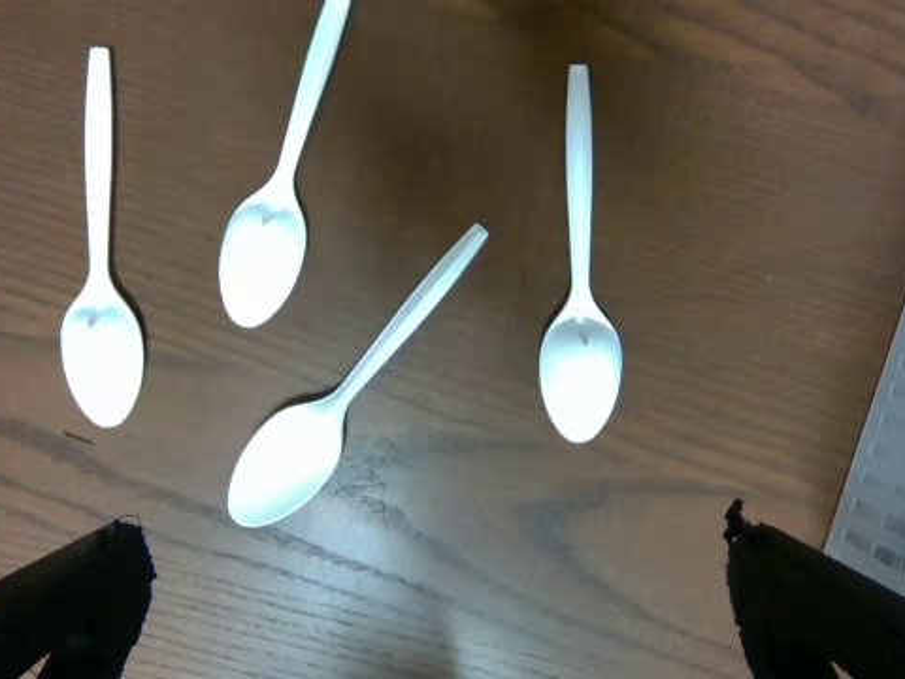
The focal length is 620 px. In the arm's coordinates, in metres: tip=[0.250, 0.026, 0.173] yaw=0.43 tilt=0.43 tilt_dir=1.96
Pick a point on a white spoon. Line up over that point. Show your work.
White spoon: at (581, 346)
Spot straight below the gripper: (420, 402)
Offset right in the picture ≈ 0.073 m
Offset up in the picture ≈ 0.027 m
Picture right, in the arm's axes = (cos(yaw), sin(yaw)) = (cos(0.43), sin(0.43)) = (0.909, 0.417)
Picture up, in the arm's axes = (-sin(yaw), cos(yaw)) = (-0.417, 0.909)
Move = offset right × picture right + offset up × picture up = 0.073 × (0.909, 0.417) + 0.027 × (-0.417, 0.909) = (0.055, 0.055) m
Goal = tip + move = (0.250, 0.026) + (0.055, 0.055) = (0.305, 0.081) m
Distance to move = √(0.055² + 0.055²) = 0.078 m
Lined up before the move (within 0.02 m)? 0.078 ≥ 0.02, so no
